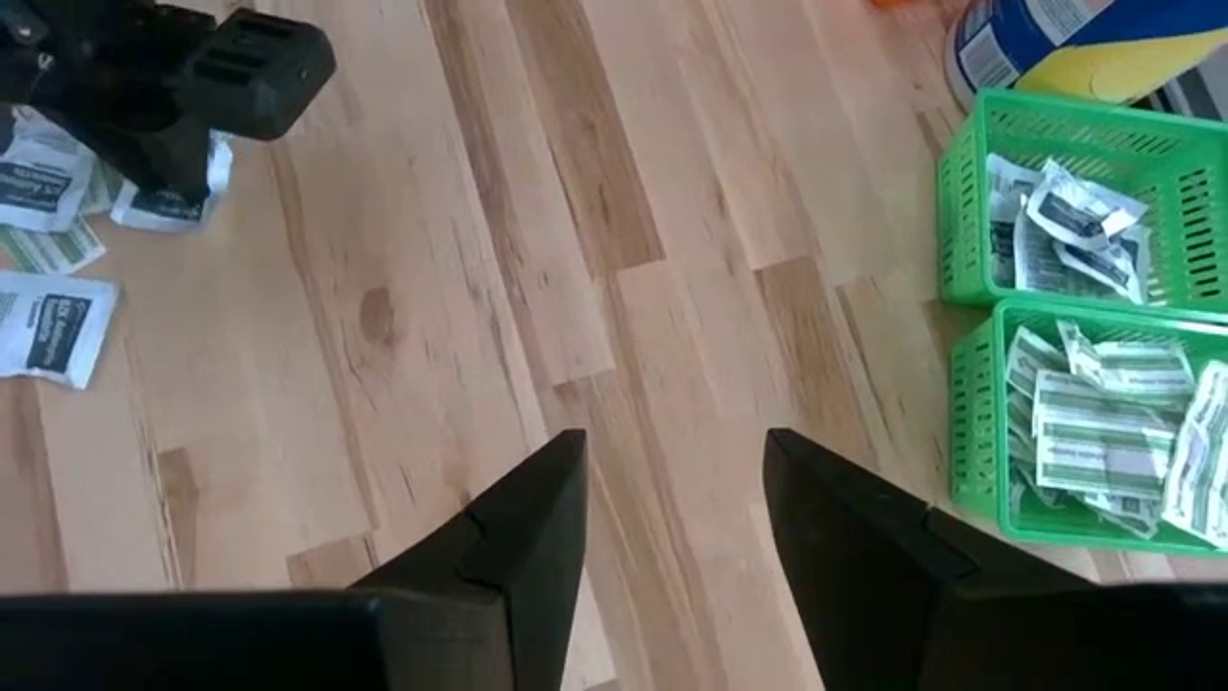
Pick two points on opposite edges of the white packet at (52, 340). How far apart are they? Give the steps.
True size: about 4.9 cm
Edges: (48, 379), (60, 276)
Size in the image = sqrt((60 - 48)^2 + (379 - 276)^2) = 104 px
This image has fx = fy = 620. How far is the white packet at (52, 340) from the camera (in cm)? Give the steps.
Depth = focal length * true size / size in the image = 620 * 4.9 / 104 = 29.2 cm
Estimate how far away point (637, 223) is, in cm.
34.1
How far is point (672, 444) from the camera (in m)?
0.321
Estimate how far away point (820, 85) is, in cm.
37.3
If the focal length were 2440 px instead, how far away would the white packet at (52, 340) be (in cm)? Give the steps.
Depth = focal length * true size / size in the image = 2440 * 4.9 / 104 = 115.0 cm
